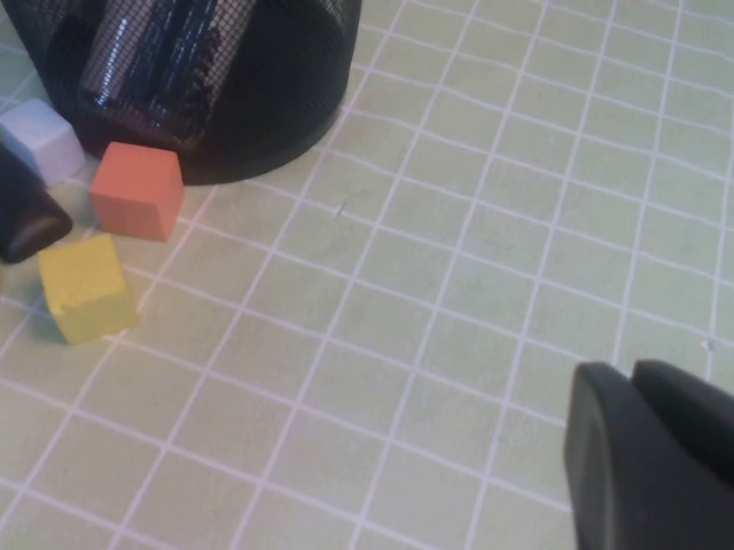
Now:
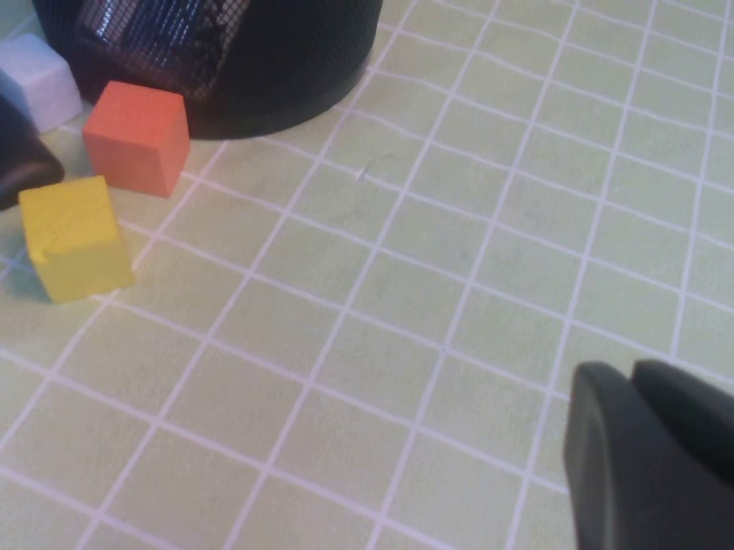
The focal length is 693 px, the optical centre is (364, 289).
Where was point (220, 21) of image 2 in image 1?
[207, 83]
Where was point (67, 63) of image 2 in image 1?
[71, 125]
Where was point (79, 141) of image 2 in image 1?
[85, 193]
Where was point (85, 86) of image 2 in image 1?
[88, 142]
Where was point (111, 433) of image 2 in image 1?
[128, 458]
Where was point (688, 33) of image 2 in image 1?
[638, 57]
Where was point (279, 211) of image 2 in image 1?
[265, 250]
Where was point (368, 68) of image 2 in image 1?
[343, 108]
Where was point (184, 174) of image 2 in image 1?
[179, 219]
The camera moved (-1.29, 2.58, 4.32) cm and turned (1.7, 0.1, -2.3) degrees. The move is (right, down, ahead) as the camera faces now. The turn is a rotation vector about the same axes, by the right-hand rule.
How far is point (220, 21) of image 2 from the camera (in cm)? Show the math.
Same point in image 1: (207, 83)
Lens distortion: small
Without the rotation = (207, 83) rotated by (-1.7, -0.1, 2.3) degrees = (215, 99)
Parallax in y = 99 - 21 = 78 px
Pixels from centre = 99 - 289 = -190 px
Depth = (focal length * move down - pixels from centre * move ahead) / parallax = (693 * 2.58 - (-190) * 4.32) / 78 = (1787.94 - (-820.8)) / 78 = 2608.74 / 78 = 33.4 cm
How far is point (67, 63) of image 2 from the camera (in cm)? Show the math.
Same point in image 1: (71, 125)
Lens distortion: small
Without the rotation = (71, 125) rotated by (-1.7, -0.1, 2.3) degrees = (78, 135)
Parallax in y = 135 - 63 = 72 px
Pixels from centre = 135 - 289 = -154 px
Depth = (focal length * move down - pixels from centre * move ahead) / parallax = (693 * 2.58 - (-154) * 4.32) / 72 = (1787.94 - (-665.28)) / 72 = 2453.22 / 72 = 34.1 cm
